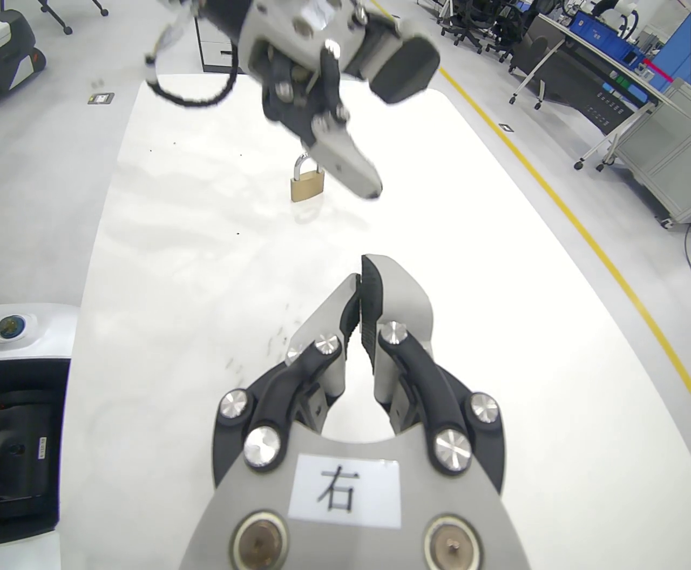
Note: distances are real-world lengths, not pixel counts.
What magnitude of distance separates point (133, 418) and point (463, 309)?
0.315 m

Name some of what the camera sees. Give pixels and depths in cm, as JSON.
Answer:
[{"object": "small brass padlock", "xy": [307, 185], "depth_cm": 31.8}, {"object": "white table", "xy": [486, 270], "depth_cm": 31.9}]

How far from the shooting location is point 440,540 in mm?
44

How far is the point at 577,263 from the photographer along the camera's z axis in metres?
1.435

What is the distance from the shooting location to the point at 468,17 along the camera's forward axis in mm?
3089

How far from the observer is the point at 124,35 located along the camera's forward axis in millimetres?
1913

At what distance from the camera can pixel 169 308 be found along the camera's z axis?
230 mm

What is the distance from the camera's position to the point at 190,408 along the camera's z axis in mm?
192

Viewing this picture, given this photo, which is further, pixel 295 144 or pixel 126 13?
pixel 126 13

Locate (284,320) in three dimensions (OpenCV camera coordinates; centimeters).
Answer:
(-6.0, 4.6, 24.2)

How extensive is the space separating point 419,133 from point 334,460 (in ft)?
1.721

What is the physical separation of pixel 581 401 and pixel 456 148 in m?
0.422

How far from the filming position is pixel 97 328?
0.691ft

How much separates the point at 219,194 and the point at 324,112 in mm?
232

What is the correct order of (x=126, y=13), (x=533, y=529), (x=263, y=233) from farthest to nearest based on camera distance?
1. (x=126, y=13)
2. (x=263, y=233)
3. (x=533, y=529)

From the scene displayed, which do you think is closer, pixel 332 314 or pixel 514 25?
pixel 332 314

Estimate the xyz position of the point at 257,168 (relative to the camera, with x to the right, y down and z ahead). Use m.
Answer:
(-0.124, -0.142, 0.349)

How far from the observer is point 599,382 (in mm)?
260
